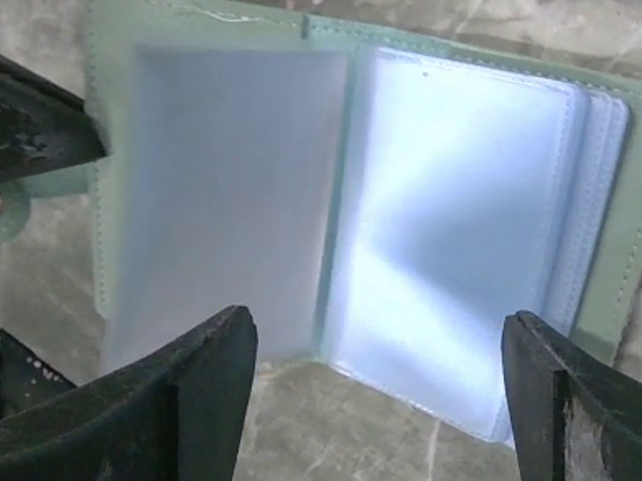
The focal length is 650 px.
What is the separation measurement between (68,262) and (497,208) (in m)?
0.201

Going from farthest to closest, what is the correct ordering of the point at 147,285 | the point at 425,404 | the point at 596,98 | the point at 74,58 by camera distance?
1. the point at 74,58
2. the point at 425,404
3. the point at 147,285
4. the point at 596,98

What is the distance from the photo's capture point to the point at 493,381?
0.169 m

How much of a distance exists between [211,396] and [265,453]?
123mm

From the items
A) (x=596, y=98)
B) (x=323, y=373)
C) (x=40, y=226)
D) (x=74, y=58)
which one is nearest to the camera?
(x=596, y=98)

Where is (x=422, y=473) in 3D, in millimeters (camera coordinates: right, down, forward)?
(32, 73, 200)

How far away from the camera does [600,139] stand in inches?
5.58

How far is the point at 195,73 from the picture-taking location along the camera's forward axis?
153mm

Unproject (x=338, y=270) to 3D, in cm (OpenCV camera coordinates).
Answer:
(0.5, 0.9, 19.0)

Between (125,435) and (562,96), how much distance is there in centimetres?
11.2

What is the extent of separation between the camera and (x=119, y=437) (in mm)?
95

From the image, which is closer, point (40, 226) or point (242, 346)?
point (242, 346)

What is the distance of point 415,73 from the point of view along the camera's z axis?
163 mm

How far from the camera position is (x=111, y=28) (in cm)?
17.7

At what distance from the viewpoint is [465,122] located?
0.514 feet

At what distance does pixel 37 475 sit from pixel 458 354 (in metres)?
0.118

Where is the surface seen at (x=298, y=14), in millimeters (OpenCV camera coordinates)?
(-6, -60, 175)

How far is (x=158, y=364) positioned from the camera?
0.117 metres

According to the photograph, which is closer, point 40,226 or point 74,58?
point 74,58

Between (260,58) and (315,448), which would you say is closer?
(260,58)

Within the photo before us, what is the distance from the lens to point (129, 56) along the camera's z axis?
17.7 centimetres

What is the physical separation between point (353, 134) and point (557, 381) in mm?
93

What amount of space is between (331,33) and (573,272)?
88 mm
